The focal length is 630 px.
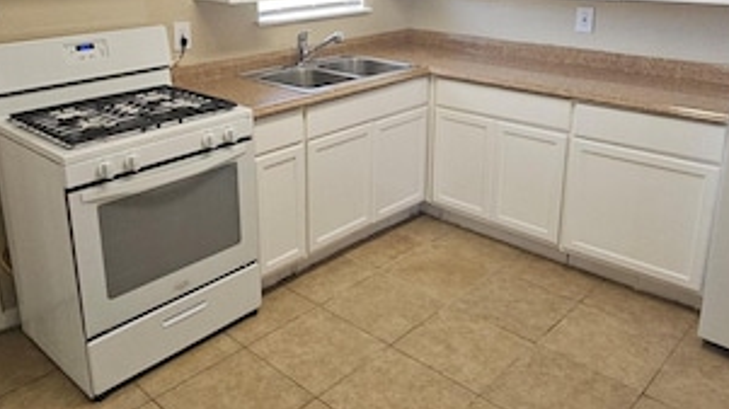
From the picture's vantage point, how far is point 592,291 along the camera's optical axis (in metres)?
2.95

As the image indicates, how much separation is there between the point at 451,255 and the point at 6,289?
2.01m

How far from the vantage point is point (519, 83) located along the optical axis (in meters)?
2.90

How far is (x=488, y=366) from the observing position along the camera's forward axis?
2459 mm

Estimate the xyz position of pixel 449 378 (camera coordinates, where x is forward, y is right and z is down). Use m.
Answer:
(2.39, 0.30, 0.61)

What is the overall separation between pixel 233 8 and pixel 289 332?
5.06ft

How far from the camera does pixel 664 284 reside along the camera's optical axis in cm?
286

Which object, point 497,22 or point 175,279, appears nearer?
point 175,279

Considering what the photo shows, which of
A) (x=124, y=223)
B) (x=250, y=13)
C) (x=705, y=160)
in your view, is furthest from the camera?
(x=250, y=13)

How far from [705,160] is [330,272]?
1.67 metres

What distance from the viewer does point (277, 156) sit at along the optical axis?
2630 mm

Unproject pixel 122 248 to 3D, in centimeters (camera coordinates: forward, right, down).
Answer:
(211, -82, 14)

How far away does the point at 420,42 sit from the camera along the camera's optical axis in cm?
389

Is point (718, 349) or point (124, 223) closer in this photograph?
point (124, 223)

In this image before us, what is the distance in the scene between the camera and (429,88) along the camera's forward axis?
3.25 meters

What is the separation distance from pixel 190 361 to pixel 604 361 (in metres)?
1.55

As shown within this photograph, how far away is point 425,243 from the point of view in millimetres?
3357

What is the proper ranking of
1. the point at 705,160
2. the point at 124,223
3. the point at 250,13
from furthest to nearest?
1. the point at 250,13
2. the point at 705,160
3. the point at 124,223

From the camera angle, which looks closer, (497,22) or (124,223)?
(124,223)

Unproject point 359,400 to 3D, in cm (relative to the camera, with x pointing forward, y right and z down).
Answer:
(227, -2, 66)

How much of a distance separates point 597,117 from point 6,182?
2393 mm

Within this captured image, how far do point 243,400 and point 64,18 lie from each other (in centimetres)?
161

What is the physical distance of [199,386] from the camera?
231cm
